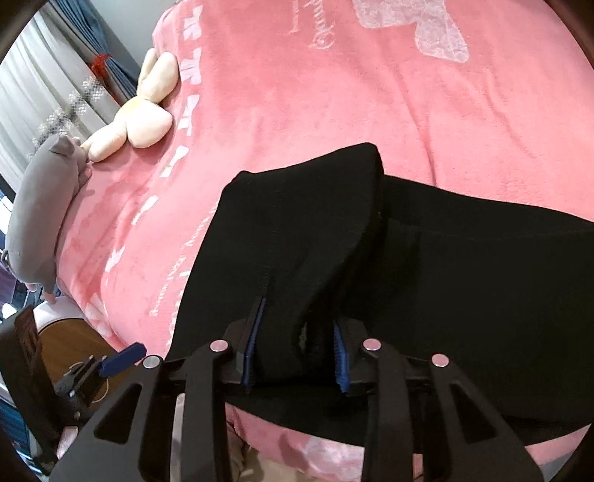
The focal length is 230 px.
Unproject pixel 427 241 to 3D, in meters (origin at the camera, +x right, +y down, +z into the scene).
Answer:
(0.094, 0.000, 0.148)

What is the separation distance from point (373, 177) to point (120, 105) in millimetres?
1179

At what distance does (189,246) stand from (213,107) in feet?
1.21

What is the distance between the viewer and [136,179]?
0.54 meters

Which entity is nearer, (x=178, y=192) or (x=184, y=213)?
(x=184, y=213)

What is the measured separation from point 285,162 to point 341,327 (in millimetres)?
274

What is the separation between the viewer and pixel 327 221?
0.13m

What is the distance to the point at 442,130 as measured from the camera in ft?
0.83

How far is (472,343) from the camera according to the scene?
0.10 m

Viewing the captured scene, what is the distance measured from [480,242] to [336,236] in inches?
4.96

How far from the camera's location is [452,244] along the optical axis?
14.8cm

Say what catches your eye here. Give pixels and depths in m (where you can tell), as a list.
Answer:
- plush animal [45,208]
- blanket [335,111]: 0.339 m
- pants [428,268]: 0.139 m

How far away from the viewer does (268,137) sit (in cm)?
37.5

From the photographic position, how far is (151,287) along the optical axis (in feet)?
0.95

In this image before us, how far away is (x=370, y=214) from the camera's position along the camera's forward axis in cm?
11.8

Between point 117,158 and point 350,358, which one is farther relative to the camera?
point 117,158

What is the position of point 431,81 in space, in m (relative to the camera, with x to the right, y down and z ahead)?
(0.224, -0.265, 0.269)

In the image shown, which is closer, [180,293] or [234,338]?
[234,338]
